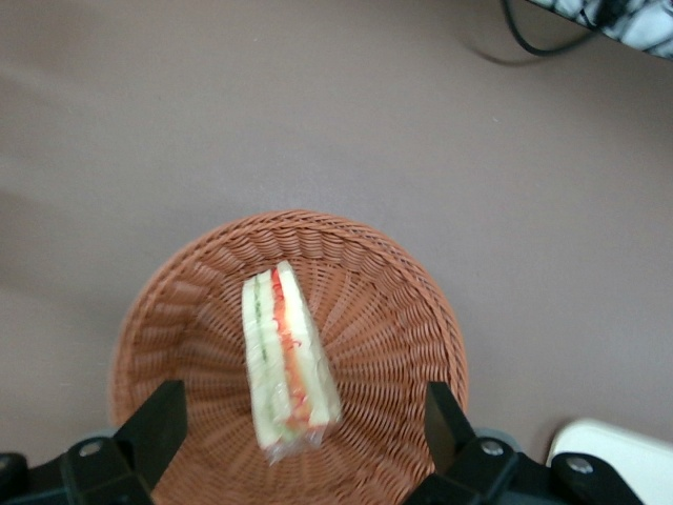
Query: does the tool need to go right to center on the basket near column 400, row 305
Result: Yep.
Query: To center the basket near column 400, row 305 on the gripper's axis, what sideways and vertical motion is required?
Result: 6.9 centimetres right, 2.7 centimetres down.
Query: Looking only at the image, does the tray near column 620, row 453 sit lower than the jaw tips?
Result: Yep.
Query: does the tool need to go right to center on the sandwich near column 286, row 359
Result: Nope.
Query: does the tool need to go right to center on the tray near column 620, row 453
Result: Yep.
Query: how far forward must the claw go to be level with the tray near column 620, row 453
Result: 21.9 centimetres.
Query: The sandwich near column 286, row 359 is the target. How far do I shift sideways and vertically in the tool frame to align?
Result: 2.5 centimetres left, 4.0 centimetres down.
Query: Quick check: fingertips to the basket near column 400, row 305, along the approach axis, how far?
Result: 21.2 centimetres.
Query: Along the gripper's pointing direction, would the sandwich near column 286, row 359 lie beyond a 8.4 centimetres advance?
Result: Yep.
